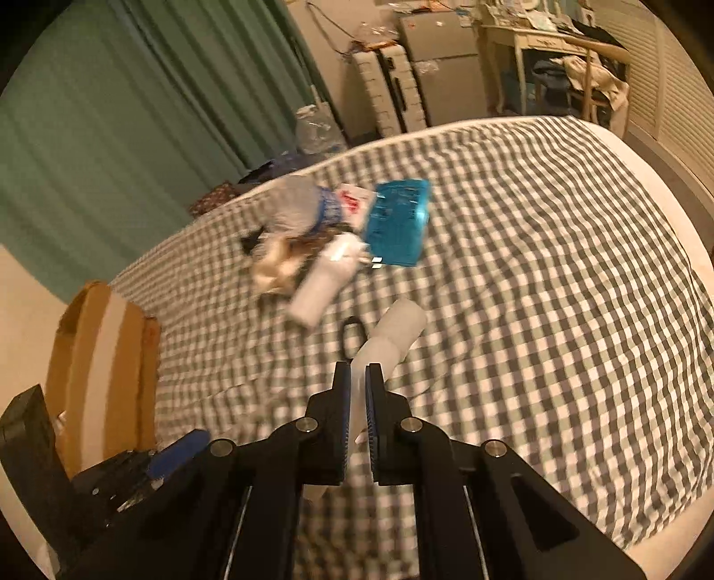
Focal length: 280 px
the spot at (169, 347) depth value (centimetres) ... 33
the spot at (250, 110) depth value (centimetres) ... 149
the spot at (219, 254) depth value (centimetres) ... 36
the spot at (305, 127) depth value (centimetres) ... 120
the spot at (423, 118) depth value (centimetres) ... 128
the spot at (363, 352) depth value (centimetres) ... 14
